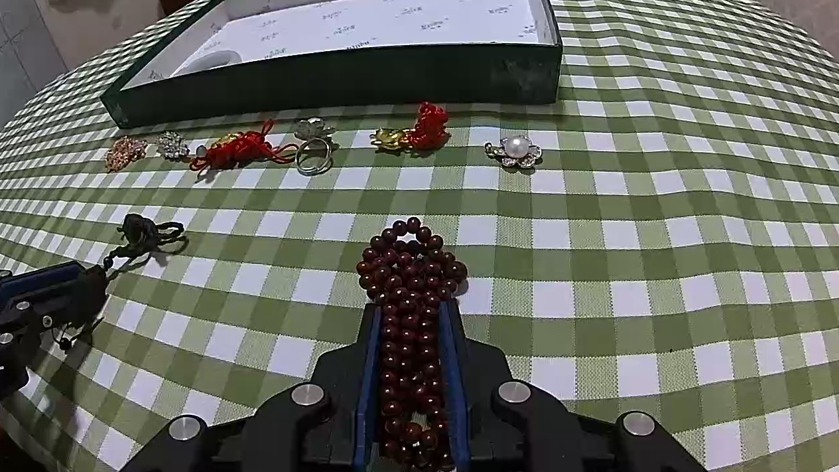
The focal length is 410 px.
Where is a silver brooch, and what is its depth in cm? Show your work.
Position in the image: (518, 152)
Edges: (485, 151), (541, 151)
Apparent size = 541 - 485 = 56 px
Real size ≈ 2.5 cm
Distance = focal length × real size / apparent size = 410 × 2.5 / 56 = 18.3 cm
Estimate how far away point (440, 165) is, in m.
0.180
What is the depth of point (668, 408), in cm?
9.6
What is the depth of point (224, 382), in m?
0.123
